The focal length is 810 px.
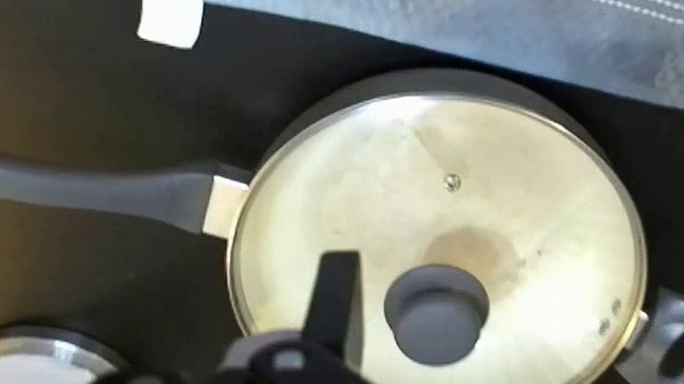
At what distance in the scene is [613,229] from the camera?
0.499 metres

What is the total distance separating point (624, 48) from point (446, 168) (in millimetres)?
141

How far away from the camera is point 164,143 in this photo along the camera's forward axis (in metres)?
0.584

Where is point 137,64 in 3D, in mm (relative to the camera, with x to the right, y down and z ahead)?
(-133, -83, 556)

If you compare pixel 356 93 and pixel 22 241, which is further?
pixel 22 241

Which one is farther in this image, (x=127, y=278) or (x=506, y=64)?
(x=127, y=278)

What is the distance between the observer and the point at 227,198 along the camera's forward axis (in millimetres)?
531

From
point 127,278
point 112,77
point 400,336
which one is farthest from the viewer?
point 127,278

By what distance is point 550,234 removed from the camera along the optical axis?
1.783 ft

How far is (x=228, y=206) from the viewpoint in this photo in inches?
21.01

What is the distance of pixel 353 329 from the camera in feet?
0.438

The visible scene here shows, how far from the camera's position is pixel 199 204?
0.528 meters

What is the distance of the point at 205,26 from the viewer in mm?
539

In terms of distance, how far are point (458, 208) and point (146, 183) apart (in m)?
0.198

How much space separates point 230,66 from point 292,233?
0.118 metres

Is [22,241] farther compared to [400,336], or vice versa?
[22,241]

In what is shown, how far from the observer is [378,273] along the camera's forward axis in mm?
577

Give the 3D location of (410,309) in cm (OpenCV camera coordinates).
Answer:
(4.1, 7.0, 48.6)

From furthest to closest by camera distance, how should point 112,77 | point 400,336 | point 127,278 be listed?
1. point 127,278
2. point 112,77
3. point 400,336

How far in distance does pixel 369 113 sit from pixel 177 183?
129 millimetres

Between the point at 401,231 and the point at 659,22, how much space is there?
0.716 feet

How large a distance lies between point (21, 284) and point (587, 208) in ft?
1.419

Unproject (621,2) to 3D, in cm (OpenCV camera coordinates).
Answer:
(17.8, -12.1, 50.4)
